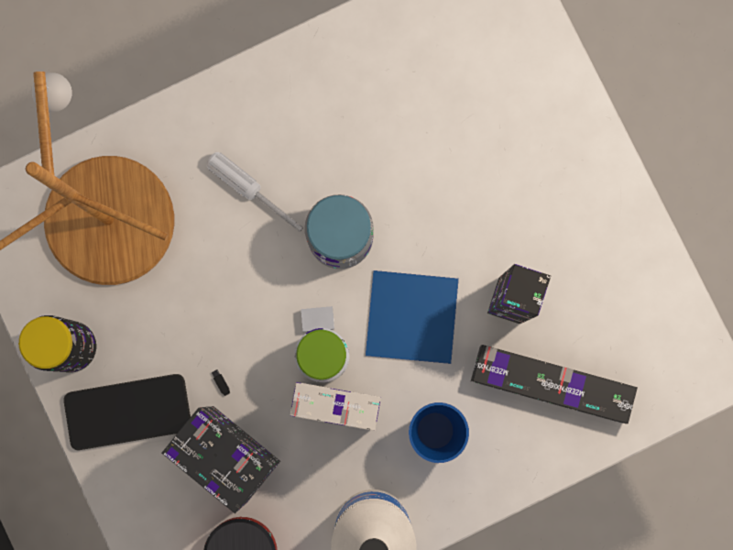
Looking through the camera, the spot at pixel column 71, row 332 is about 5.4 feet away.
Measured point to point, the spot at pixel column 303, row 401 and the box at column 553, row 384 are 1.0 feet apart.
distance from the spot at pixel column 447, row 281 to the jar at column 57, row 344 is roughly 1.5 feet
